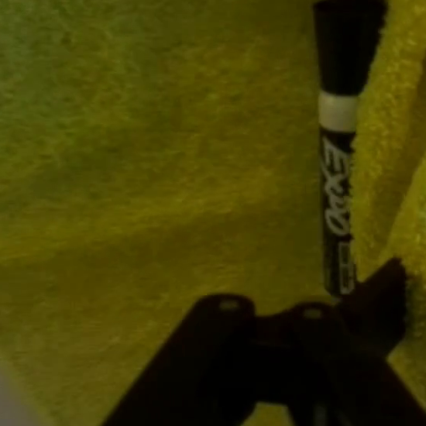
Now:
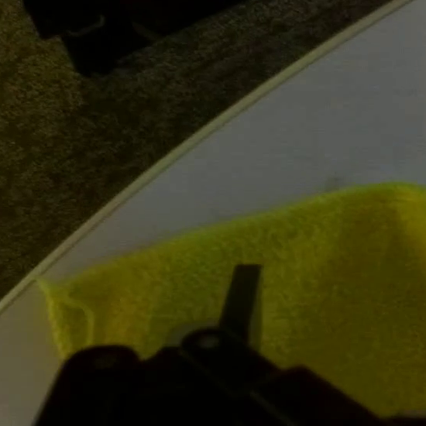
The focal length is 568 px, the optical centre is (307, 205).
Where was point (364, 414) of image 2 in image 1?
on the gripper
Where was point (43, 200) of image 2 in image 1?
out of view
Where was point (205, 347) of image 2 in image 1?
on the gripper
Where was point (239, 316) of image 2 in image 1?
on the gripper
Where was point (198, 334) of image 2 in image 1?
on the gripper
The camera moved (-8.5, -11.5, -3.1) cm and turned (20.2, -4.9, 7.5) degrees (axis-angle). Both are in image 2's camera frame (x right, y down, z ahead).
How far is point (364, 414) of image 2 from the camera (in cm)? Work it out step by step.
Same point in image 1: it moves with the camera, so can't triangulate
Depth by eye ≈ 8.7 cm
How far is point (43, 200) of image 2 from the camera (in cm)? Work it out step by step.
Same point in image 1: out of view, so can't triangulate
Depth by eye ≈ 95.1 cm
